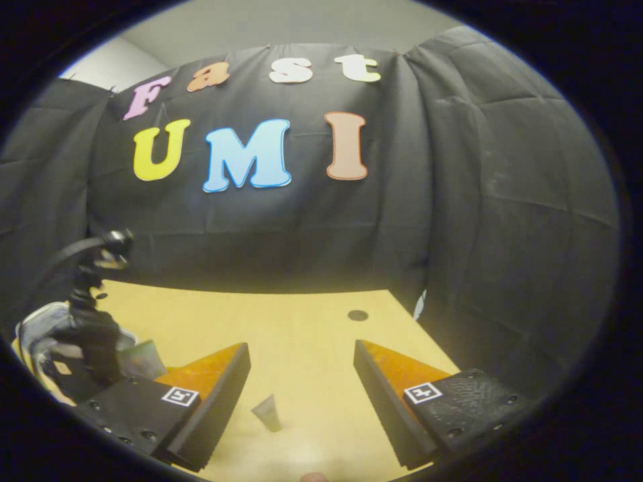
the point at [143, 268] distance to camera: 65.2 cm
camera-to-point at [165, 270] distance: 66.7 cm
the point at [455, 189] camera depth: 56.7 cm
